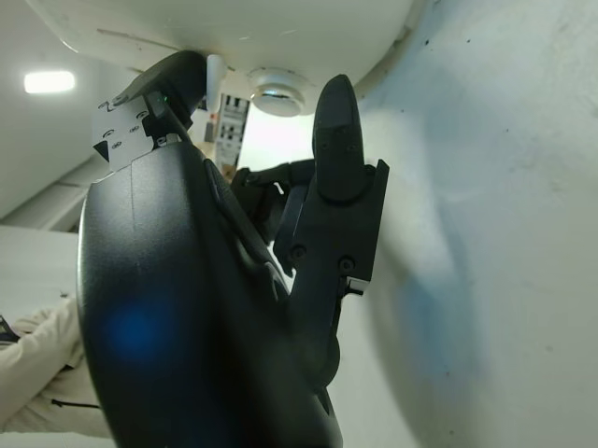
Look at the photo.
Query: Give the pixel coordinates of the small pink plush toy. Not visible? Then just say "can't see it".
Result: can't see it
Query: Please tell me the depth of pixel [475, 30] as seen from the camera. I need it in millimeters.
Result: It's 96 mm away.
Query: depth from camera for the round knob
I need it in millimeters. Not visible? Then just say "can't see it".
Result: 145 mm, roughly.
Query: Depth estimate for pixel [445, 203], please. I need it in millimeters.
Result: 102 mm or so.
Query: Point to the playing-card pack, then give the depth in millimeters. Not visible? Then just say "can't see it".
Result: can't see it
